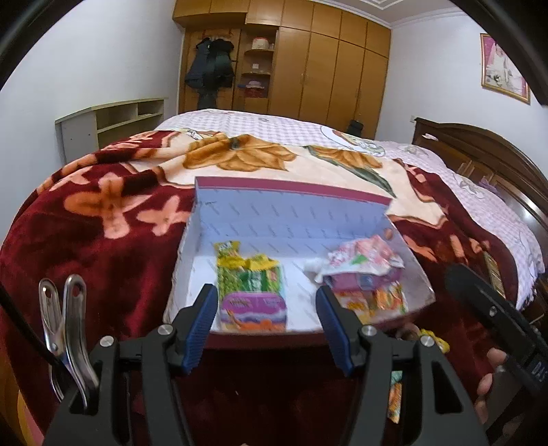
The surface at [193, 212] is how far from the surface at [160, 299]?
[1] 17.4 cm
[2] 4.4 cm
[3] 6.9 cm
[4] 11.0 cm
[4] 11.0 cm
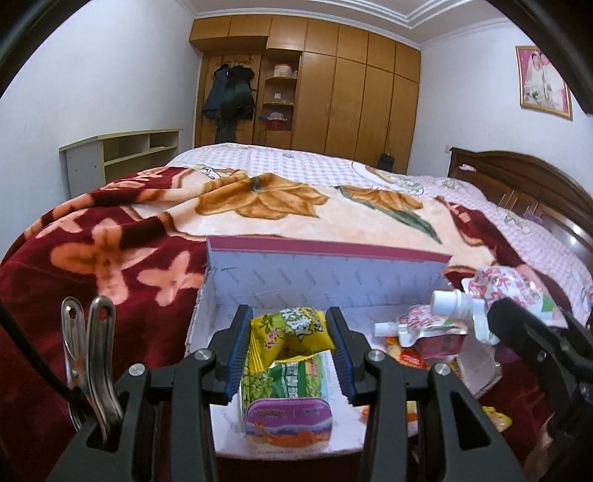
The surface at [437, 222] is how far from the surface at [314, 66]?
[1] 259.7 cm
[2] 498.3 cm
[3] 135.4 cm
[1] 259.7 cm
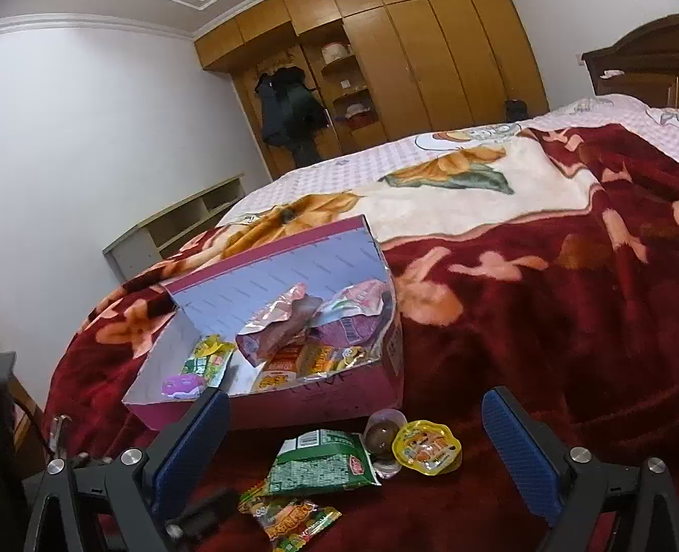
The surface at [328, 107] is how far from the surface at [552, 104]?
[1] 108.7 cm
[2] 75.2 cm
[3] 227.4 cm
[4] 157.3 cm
[3] 227.4 cm
